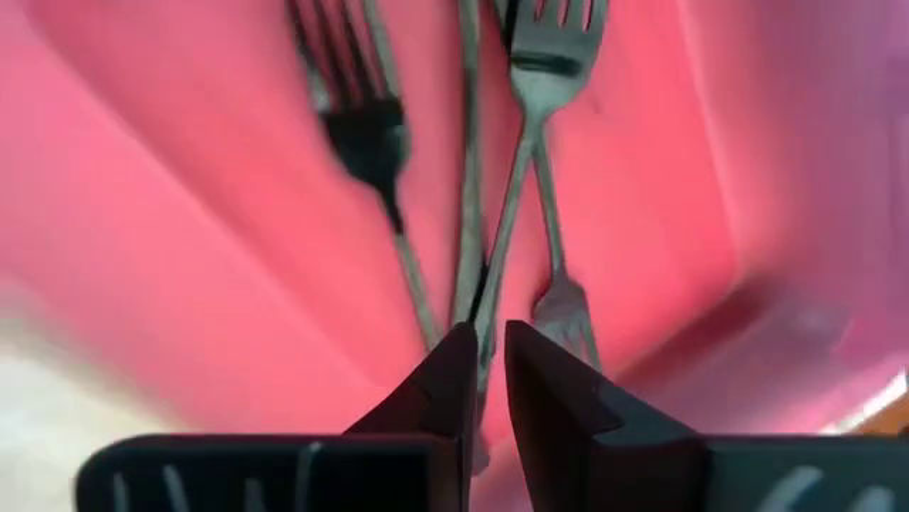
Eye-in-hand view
Q: Keeping the dark fork at <361, 113> where it is, which way must the pink plastic tray at <196, 241> be moved to reach it, right or left?
A: right
Q: do the fingertips overshoot the pink plastic tray at <196, 241> when the gripper goes 2 centimetres forward? Yes or no?
A: No
Q: Considering only up and down in the image, which one takes the gripper away from the dark fork at <361, 113>?
A: down
Q: Toward the pink plastic tray at <196, 241> in the image: is the dark fork at <361, 113> moved up or down?
A: down
